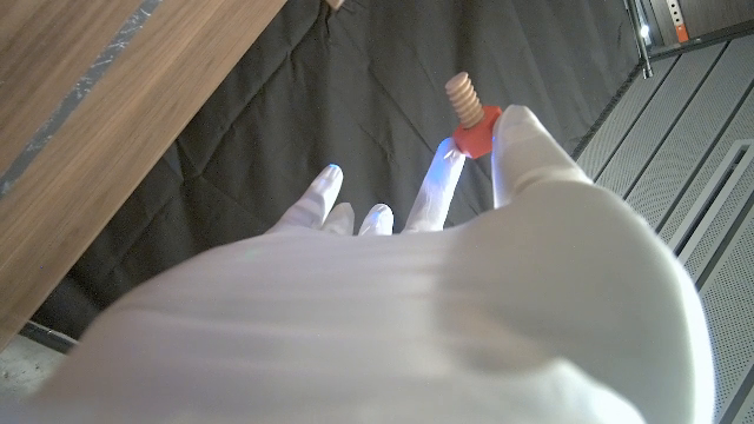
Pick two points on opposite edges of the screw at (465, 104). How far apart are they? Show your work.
Actual span ≈ 2.3 cm
Edge pixels: (453, 77), (475, 124)
Span in the image = √((475 - 453)² + (124 - 77)²) = 52 px
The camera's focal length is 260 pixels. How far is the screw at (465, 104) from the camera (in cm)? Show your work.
Distance from the camera = focal length × actual span / span in the image = 260 × 2.3 / 52 = 11.5 cm
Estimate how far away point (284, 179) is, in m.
0.554
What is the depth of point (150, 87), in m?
0.318
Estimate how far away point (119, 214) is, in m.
0.472
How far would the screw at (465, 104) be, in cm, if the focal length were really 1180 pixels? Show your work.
Distance from the camera = focal length × actual span / span in the image = 1180 × 2.3 / 52 = 52.2 cm
